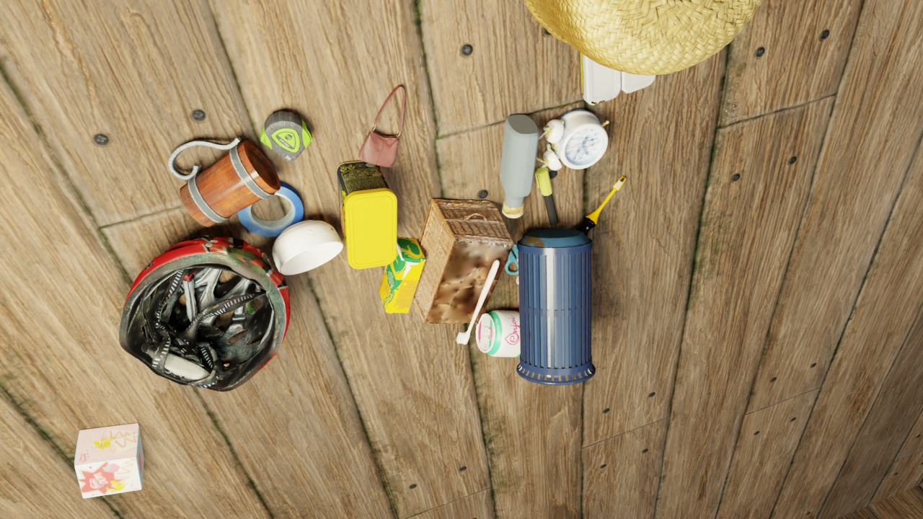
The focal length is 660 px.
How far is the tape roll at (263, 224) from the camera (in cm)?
98.0
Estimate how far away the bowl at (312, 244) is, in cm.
100.1
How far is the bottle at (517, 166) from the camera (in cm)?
104.3
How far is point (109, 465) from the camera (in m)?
1.11
